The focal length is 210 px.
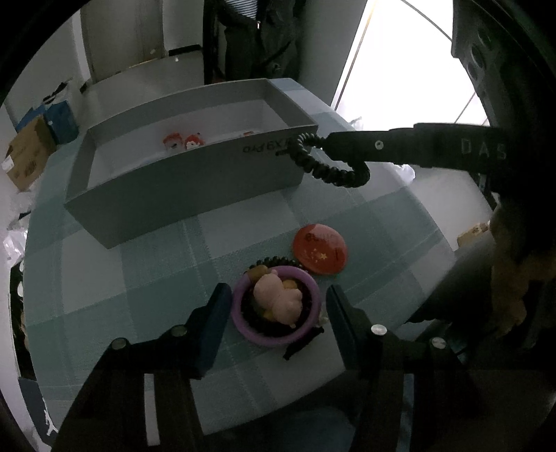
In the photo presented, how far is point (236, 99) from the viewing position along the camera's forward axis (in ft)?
0.578

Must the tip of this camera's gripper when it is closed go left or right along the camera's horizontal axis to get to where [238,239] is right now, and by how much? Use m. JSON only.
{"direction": "left", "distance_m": 0.028}

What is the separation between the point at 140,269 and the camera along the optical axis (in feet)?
0.433

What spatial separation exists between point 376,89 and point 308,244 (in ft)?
1.569

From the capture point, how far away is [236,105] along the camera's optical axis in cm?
18.1

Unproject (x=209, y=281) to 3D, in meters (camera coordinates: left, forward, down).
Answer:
(0.046, 0.137, 0.030)

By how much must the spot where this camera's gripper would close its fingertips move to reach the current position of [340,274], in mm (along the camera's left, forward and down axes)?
(-46, 21, -7)

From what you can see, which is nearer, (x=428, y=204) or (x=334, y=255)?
(x=334, y=255)

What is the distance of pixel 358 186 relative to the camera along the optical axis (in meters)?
0.108

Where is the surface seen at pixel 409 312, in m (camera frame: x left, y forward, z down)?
(-0.106, 0.142, 0.061)

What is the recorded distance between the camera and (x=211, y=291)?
13.4 cm

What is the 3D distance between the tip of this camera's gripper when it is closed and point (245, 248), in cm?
4.1

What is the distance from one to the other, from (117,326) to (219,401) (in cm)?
8.6

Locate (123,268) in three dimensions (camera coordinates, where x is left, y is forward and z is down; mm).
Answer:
(115, 129, 24)

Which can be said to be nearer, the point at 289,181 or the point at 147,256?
the point at 147,256

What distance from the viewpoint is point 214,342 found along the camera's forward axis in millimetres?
81

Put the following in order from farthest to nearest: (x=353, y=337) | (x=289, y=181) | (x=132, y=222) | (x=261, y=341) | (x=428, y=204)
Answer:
(x=428, y=204)
(x=289, y=181)
(x=132, y=222)
(x=261, y=341)
(x=353, y=337)

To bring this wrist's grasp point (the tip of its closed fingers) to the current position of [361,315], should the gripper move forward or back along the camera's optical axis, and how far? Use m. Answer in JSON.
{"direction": "back", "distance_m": 0.045}

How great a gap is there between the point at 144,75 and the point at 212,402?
2053 millimetres

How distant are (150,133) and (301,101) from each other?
21.2 cm

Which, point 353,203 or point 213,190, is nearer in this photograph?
point 213,190

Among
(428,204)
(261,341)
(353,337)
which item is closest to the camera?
(353,337)

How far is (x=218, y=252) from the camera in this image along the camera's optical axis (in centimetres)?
14.8

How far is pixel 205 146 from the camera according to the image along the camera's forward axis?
10.9 centimetres

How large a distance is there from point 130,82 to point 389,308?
79.67 inches

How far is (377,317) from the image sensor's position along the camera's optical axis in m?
0.138

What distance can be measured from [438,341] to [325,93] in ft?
1.638
